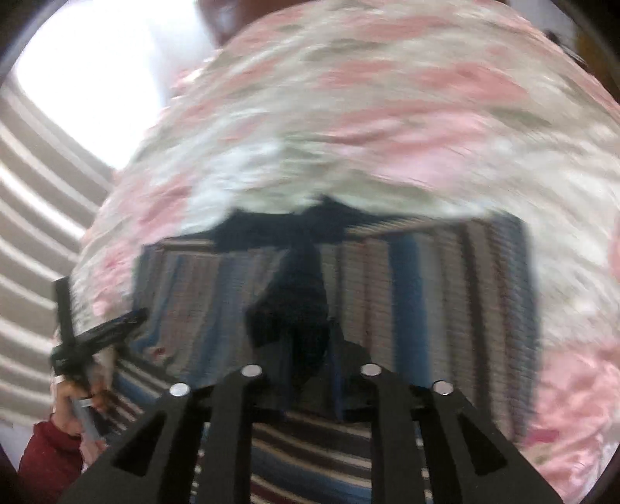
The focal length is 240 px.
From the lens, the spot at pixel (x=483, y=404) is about 10.4 cm away.
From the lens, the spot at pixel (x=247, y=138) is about 36.0 cm away.
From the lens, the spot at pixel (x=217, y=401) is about 6.0 cm away.
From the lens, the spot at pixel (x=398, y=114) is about 25.5 cm away.
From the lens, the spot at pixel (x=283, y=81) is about 43.0 cm away.
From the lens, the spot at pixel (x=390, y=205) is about 21.7 cm away.
